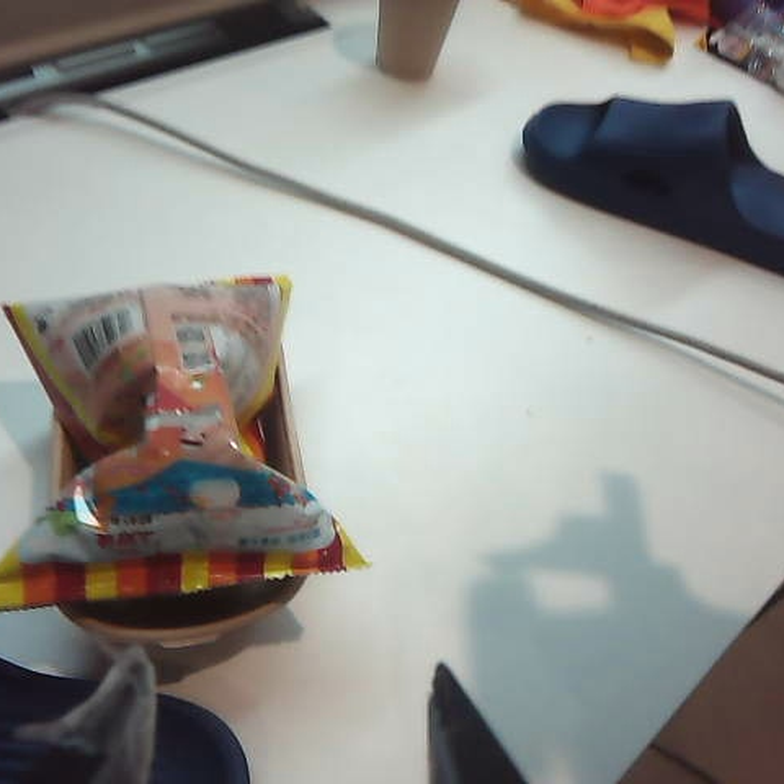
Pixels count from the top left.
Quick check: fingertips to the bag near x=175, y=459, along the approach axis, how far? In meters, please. Estimated 0.166 m.
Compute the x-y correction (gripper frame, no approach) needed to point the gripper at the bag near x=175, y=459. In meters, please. You'd move 0.062 m left and 0.077 m down.
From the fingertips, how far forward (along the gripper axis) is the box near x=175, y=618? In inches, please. It's 6.2 in.
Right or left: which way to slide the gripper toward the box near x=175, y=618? Left, I think.
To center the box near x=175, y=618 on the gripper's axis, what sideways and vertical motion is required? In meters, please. Shift 0.068 m left and 0.150 m down.
